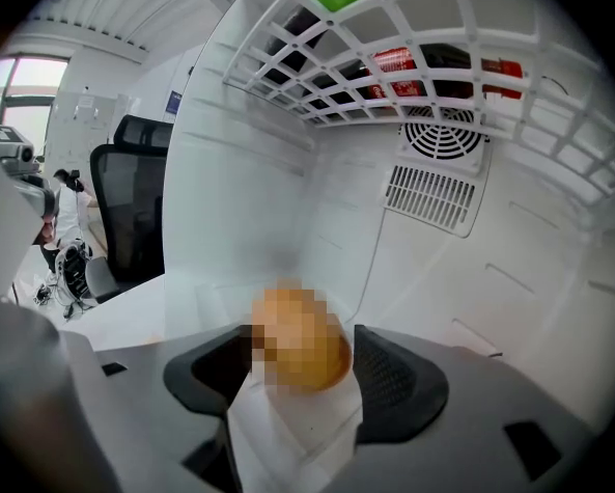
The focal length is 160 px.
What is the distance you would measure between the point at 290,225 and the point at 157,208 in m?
0.75

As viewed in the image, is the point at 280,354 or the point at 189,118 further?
the point at 189,118

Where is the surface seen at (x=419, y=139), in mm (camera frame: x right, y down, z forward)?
(115, -109, 124)

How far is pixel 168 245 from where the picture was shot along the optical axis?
0.16 metres

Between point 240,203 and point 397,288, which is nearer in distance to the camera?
point 397,288

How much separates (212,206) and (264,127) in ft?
0.40

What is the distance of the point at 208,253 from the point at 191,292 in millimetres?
57

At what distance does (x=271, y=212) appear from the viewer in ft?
0.74

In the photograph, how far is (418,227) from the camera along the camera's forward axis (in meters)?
0.14

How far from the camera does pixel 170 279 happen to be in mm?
163

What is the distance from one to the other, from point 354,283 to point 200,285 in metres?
0.20

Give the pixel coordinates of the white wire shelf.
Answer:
(383, 76)

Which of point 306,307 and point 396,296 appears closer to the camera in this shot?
point 306,307

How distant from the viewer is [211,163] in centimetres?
15.2

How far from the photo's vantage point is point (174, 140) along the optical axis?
0.387ft

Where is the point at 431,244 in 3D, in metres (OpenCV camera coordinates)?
(0.118, -0.002, 0.128)

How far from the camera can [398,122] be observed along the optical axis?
14.1 centimetres

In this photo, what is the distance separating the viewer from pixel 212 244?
19.2cm
